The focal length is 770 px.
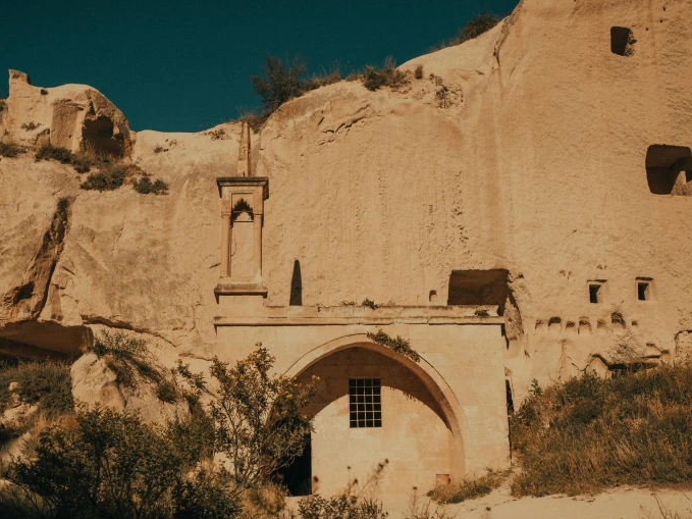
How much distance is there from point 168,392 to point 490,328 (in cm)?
879

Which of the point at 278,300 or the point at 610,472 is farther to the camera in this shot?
the point at 278,300

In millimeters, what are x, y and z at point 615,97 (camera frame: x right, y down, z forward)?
(7570, -4561, 21684)

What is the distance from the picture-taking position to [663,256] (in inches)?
817

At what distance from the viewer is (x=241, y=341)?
16.6 m

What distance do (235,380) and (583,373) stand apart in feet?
33.0

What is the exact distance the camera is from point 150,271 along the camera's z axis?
22.5 metres

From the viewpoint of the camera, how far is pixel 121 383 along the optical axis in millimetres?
19485

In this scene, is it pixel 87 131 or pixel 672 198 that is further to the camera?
pixel 87 131

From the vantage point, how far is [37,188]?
23437 mm

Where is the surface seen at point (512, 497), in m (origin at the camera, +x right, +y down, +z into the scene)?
(3.20, 4.58, 14.81)

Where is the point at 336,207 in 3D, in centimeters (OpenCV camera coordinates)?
(-28, -157, 2306)

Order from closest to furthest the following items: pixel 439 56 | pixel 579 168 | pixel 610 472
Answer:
1. pixel 610 472
2. pixel 579 168
3. pixel 439 56

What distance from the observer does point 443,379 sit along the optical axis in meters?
17.0

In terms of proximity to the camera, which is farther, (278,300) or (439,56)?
(439,56)

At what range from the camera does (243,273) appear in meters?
22.4

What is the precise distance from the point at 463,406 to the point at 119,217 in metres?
12.5

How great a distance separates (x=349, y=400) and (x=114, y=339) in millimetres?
7594

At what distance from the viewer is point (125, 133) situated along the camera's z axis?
2713cm

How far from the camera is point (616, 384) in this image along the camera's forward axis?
18.3 m

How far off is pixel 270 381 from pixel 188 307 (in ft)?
27.7

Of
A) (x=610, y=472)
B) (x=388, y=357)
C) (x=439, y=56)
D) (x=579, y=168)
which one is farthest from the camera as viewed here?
(x=439, y=56)

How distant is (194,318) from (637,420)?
39.6 ft
